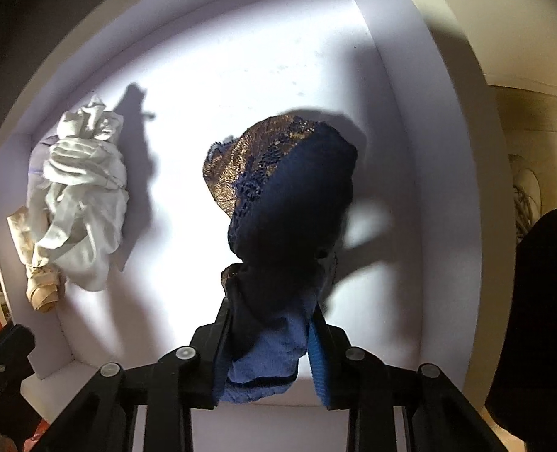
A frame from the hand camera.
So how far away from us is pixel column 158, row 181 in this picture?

18 centimeters

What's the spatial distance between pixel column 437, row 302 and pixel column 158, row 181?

21 centimeters

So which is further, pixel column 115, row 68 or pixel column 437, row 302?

pixel column 115, row 68

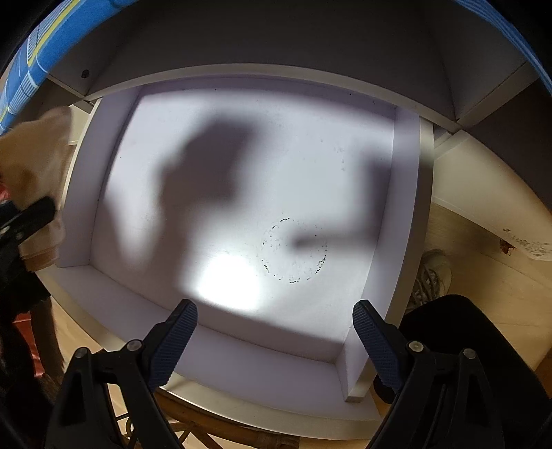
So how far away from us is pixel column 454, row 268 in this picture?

32 centimeters

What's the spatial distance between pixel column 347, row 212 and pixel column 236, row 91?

22 centimeters

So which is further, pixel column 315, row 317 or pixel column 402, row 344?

pixel column 315, row 317

